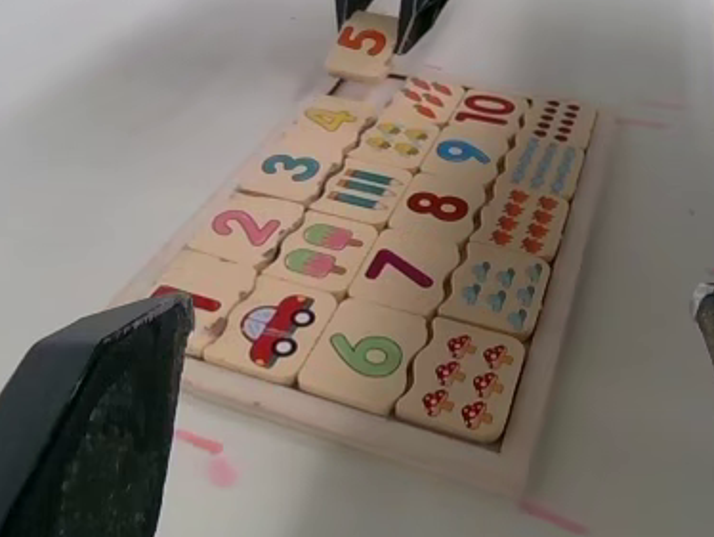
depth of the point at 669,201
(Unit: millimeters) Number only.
276
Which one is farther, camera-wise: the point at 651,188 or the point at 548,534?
point at 651,188
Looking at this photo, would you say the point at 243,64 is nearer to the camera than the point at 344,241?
no
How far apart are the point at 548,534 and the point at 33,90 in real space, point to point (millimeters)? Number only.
280
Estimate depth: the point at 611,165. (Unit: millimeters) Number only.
295
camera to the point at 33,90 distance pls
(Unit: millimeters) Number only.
332
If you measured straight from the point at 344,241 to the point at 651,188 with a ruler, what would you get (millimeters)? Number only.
122
